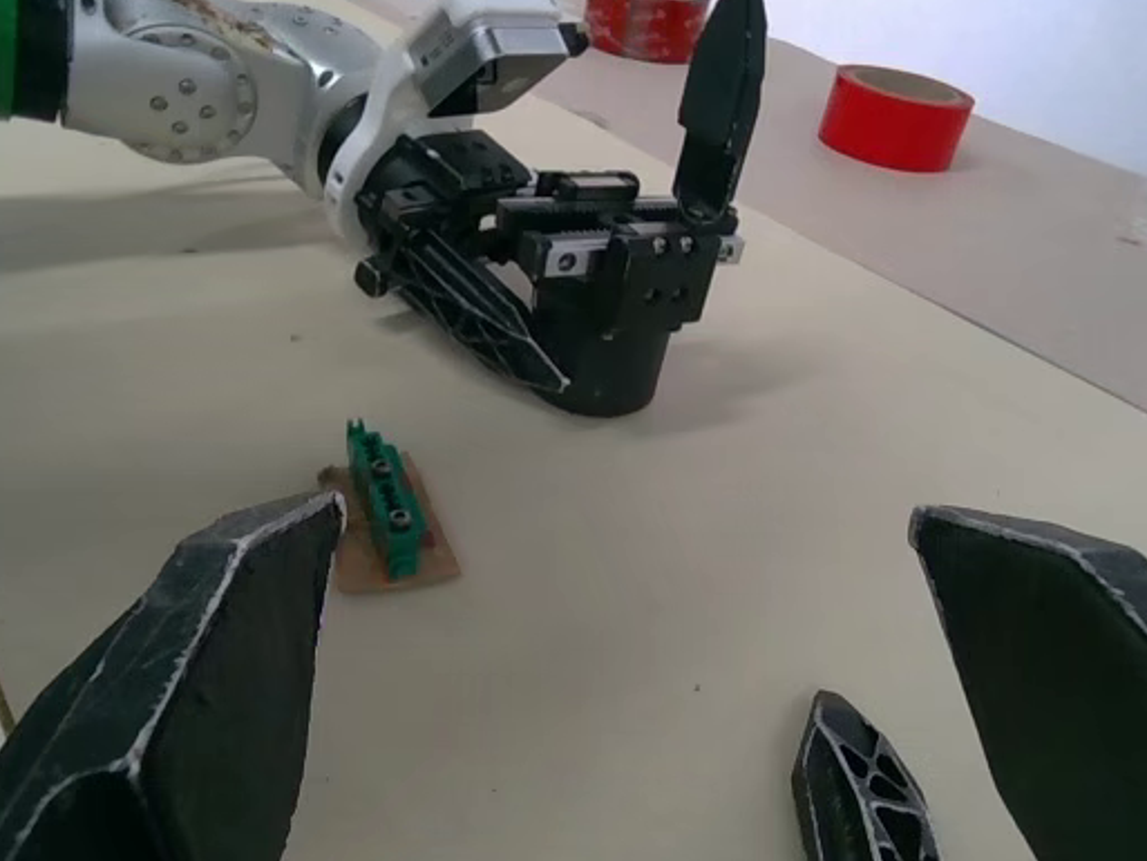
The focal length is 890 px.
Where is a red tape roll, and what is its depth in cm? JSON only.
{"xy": [897, 119], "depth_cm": 57.7}
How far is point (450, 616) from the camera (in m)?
0.21
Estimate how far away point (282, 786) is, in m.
0.08
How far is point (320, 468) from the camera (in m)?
0.25
